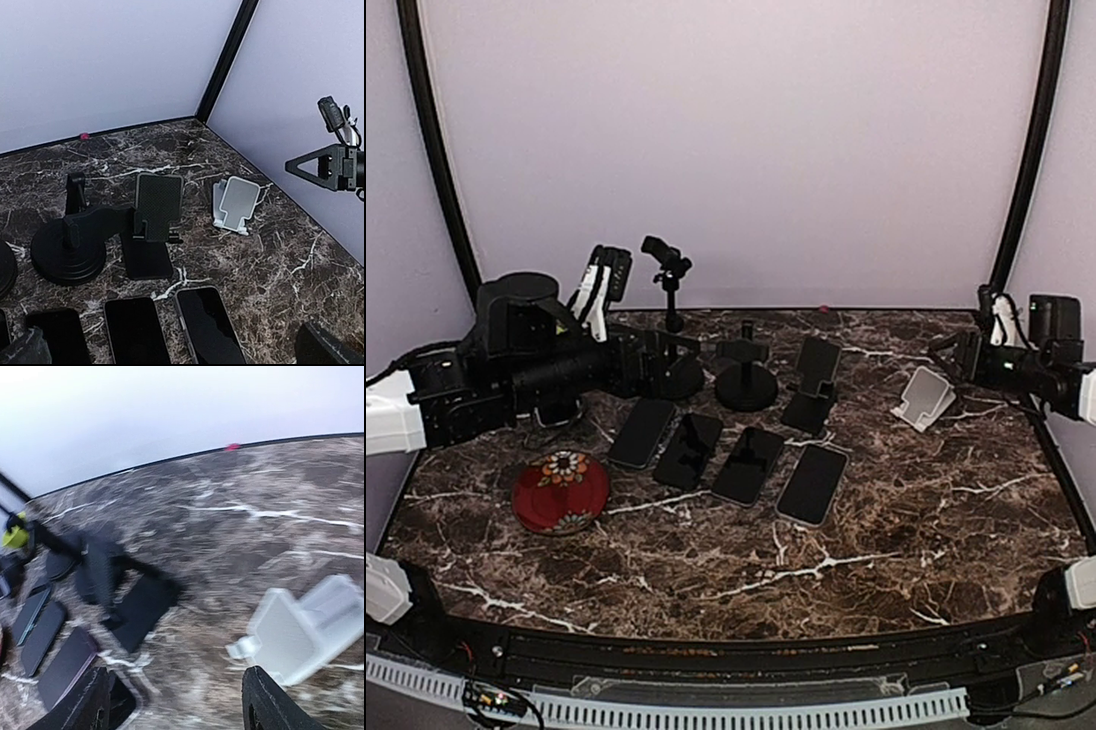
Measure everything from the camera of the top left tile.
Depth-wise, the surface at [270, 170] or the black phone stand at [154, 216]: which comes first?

the black phone stand at [154, 216]

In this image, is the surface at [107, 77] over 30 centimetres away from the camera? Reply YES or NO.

YES

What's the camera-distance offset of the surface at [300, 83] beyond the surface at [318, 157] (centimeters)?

28.5 centimetres

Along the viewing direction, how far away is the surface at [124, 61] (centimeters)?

60.5 centimetres

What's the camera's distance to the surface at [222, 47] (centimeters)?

78.9 centimetres

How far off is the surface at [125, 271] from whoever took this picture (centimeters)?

42.3 centimetres

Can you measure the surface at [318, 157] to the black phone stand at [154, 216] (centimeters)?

25.1 centimetres

